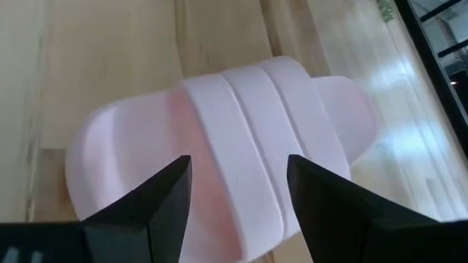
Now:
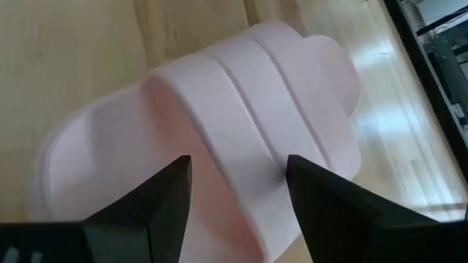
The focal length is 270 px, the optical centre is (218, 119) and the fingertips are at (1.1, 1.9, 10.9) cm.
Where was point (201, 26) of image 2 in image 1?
[228, 48]
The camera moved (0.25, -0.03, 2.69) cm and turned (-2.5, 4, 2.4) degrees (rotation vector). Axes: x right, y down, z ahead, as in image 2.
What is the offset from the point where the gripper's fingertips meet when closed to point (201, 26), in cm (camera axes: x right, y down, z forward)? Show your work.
Same point in image 1: (228, 48)
Lens distortion: small, but the point shifts too little to triangulate reliably
Depth by eye ≈ 19.0 cm
Right of the camera = (x − centre x) × depth ÷ focal length = (201 − 218) × 19.0 ÷ 270 = -1.2 cm
Down from the camera = (y − centre y) × depth ÷ focal length = (26 − 119) × 19.0 ÷ 270 = -6.5 cm
From the fingertips = (right, down, depth) − fingertips = (-1.2, -6.5, 19.0) − (1.1, 1.9, 10.9) = (-2.3, -8.4, 8.1) cm
If I closed now, would that point be between the fingertips? no
